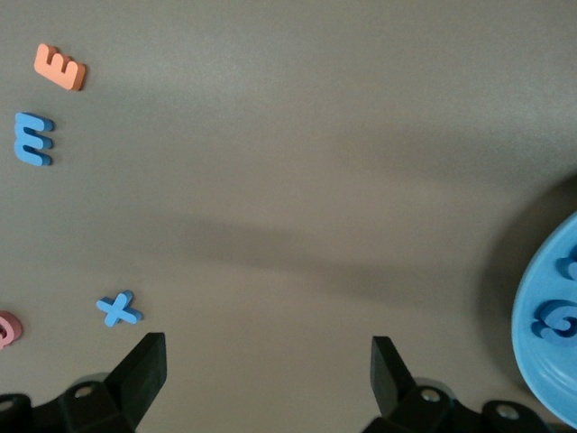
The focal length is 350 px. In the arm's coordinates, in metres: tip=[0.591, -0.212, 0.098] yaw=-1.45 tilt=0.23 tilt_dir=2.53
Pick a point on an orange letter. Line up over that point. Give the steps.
Orange letter: pixel (52, 65)
Where the gripper would land: (299, 268)
Offset right in the picture: about -0.169 m
Offset up in the picture: about 0.147 m
Picture right, in the arm's axes = (cos(yaw), sin(yaw)) = (cos(-1.45), sin(-1.45)) = (0.121, -0.993)
Picture up, in the arm's axes = (-sin(yaw), cos(yaw)) = (0.993, 0.121)
Move = offset right * picture right + offset up * picture up = -0.169 * (0.121, -0.993) + 0.147 * (0.993, 0.121) = (0.126, 0.186) m
Goal = tip + move = (0.591, -0.212) + (0.126, 0.186) = (0.717, -0.026) m
Length of the move = sqrt(0.126^2 + 0.186^2) = 0.225 m
Lined up already (within 0.02 m)? 0.225 >= 0.02, so no
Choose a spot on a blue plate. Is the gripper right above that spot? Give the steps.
Blue plate: pixel (545, 301)
Where the gripper would land: (299, 268)
Offset right in the picture: about 0.170 m
Offset up in the picture: about -0.015 m
Picture right, in the arm's axes = (cos(yaw), sin(yaw)) = (cos(-1.45), sin(-1.45)) = (0.121, -0.993)
Picture up, in the arm's axes = (-sin(yaw), cos(yaw)) = (0.993, 0.121)
Move = offset right * picture right + offset up * picture up = 0.170 * (0.121, -0.993) + (-0.015) * (0.993, 0.121) = (0.006, -0.171) m
Goal = tip + move = (0.591, -0.212) + (0.006, -0.171) = (0.597, -0.383) m
Length of the move = sqrt(0.006^2 + (-0.171)^2) = 0.171 m
Lined up (within 0.02 m)? 0.171 >= 0.02, so no
